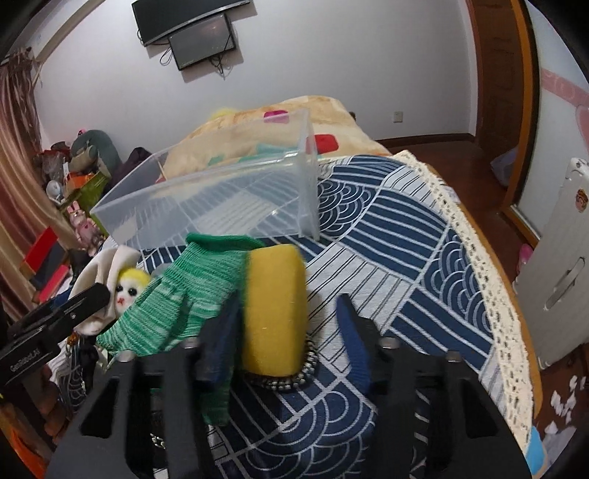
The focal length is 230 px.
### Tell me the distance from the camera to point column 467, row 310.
10.8 centimetres.

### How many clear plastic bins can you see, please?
Just one

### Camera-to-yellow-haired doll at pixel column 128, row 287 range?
14.5 centimetres.

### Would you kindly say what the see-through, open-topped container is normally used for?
Storing things

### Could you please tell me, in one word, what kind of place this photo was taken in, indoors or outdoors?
Indoors

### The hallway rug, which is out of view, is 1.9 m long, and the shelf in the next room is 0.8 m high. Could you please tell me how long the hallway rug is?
The hallway rug is 1.9 m long.

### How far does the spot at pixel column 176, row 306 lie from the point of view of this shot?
10.1 centimetres.

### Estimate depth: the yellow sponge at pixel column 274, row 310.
10.4 centimetres.

